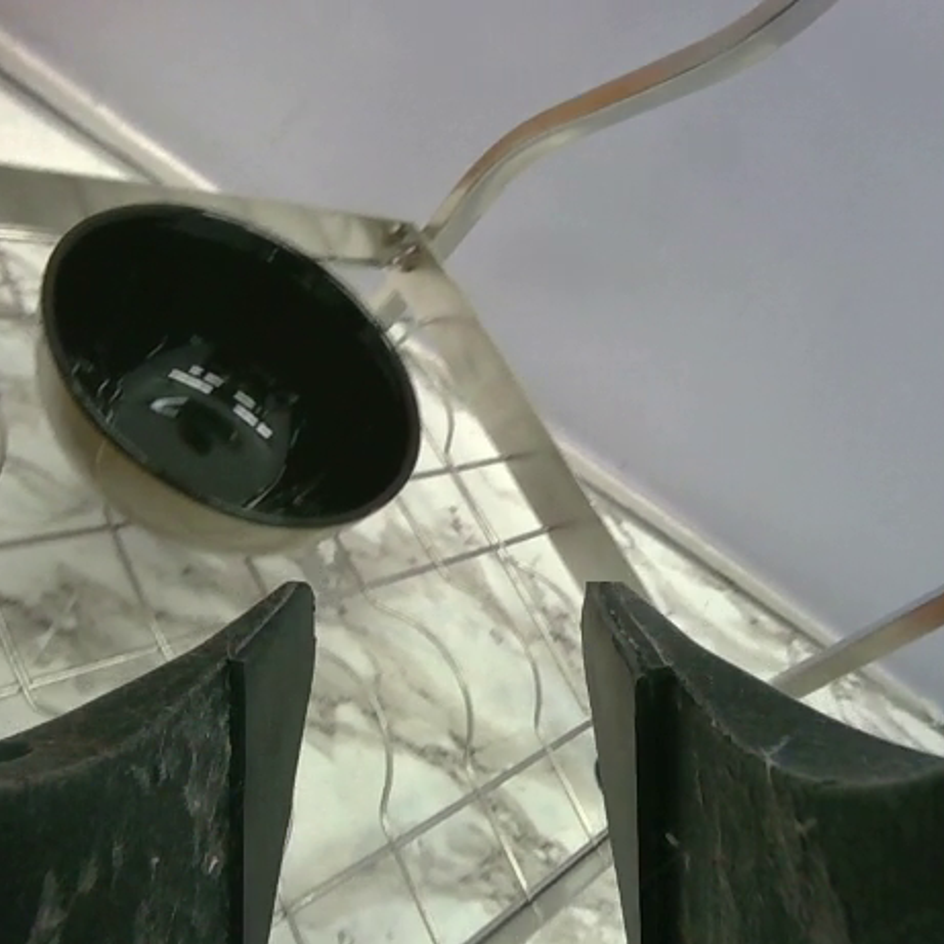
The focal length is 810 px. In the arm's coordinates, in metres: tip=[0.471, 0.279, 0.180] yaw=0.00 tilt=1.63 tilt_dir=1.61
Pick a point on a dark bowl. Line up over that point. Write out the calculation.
Dark bowl: pixel (230, 398)
Going straight down, the gripper lands at: (164, 858)
Error right in the picture ≈ -0.034 m (as if seen from straight overhead; perspective puts the point's pixel right of the landing spot)
Error up in the picture ≈ 0.118 m
Picture right, in the arm's axes = (cos(yaw), sin(yaw)) = (cos(0.00), sin(0.00)) = (1.000, 0.000)
Picture up, in the arm's axes = (-sin(yaw), cos(yaw)) = (0.000, 1.000)
Move = error right × picture right + error up × picture up = -0.034 × (1.000, 0.000) + 0.118 × (0.000, 1.000) = (-0.034, 0.118) m
New position = tip + move = (0.471, 0.279) + (-0.034, 0.118) = (0.437, 0.397) m
Length of the move = √((-0.034)² + 0.118²) = 0.123 m
Already lined up (within 0.02 m)? 0.123 ≥ 0.02, so no
